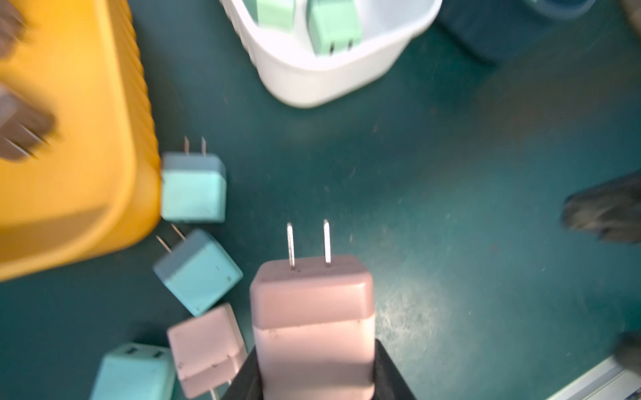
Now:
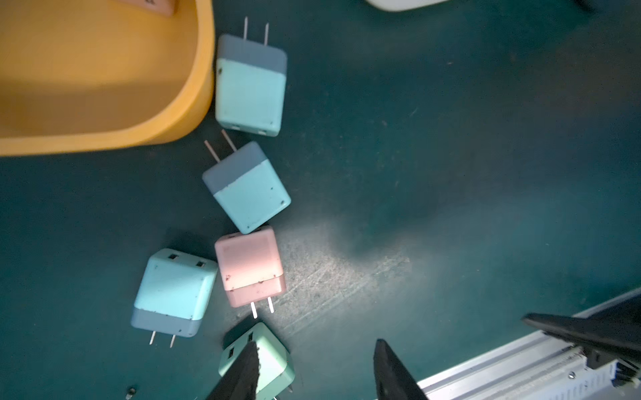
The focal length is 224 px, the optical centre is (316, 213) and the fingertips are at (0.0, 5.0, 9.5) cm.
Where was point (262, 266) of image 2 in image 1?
[215, 348]
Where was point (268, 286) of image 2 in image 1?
[224, 369]
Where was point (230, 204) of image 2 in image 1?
[179, 289]
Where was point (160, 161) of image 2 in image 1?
[125, 262]
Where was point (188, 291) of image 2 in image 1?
[142, 386]
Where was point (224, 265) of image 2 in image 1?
[176, 353]
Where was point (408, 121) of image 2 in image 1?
[351, 182]
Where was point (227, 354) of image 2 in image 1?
out of view
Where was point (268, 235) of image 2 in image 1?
[220, 314]
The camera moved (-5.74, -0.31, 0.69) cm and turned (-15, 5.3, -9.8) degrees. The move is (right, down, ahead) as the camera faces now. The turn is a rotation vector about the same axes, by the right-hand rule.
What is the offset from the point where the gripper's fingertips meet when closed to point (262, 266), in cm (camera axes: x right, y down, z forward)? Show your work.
In image 1: (215, 348)
Lens distortion: small
Corrected for the turn = (215, 348) rotated by (15, -5.3, 9.8) degrees = (185, 263)
Shift in x = 185 − 262 = -77 px
Pixels from centre = 185 − 316 = -131 px
Depth = (focal length × move right − pixels from centre × move ahead) / shift = (224 × (-5.74) − (-131) × 0.69) / (-77) = (-1285.76 − (-90.39)) / (-77) = -1195.37 / (-77) = 15.5 cm
Right of the camera ≈ -3.8 cm
Down from the camera ≈ 3.5 cm
From the fingertips = (right, down, depth) − fingertips = (-3.8, 3.5, 15.5) − (0.0, 5.0, 9.5) = (-3.8, -1.5, 6.0) cm
If I closed now, would that point be between the fingertips? no
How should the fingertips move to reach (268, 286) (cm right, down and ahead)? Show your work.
In image 1: (224, 369)
Lens distortion: small
Corrected for the turn = (224, 369) rotated by (15, -5.3, 9.8) degrees = (193, 282)
Shift in x = 193 − 268 = -75 px
Pixels from centre = 193 − 316 = -123 px
Depth = (focal length × move right − pixels from centre × move ahead) / shift = (224 × (-5.74) − (-123) × 0.69) / (-75) = (-1285.76 − (-84.87)) / (-75) = -1200.89 / (-75) = 16.0 cm
Right of the camera ≈ -3.5 cm
Down from the camera ≈ 4.9 cm
From the fingertips = (right, down, depth) − fingertips = (-3.5, 4.9, 16.0) − (0.0, 5.0, 9.5) = (-3.5, -0.1, 6.5) cm
If I closed now, would that point be between the fingertips? no
